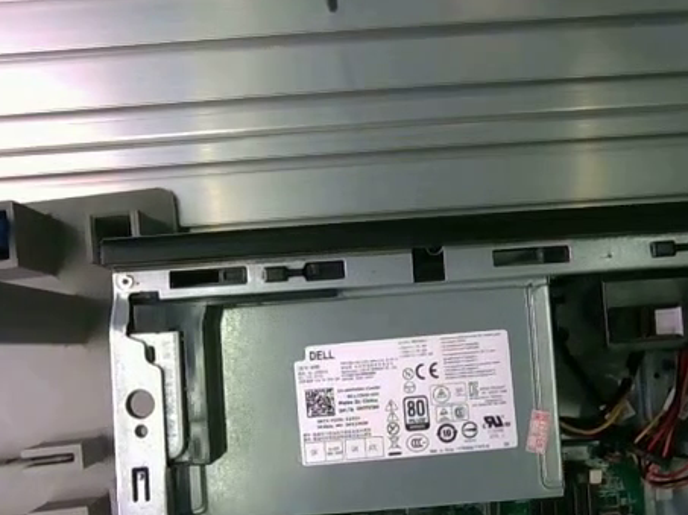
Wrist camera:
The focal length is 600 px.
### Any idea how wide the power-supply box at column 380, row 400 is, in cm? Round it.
7 cm

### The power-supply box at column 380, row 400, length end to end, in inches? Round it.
5 in

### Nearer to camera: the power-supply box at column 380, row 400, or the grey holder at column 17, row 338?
the power-supply box

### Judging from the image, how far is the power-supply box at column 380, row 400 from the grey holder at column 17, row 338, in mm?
191 mm

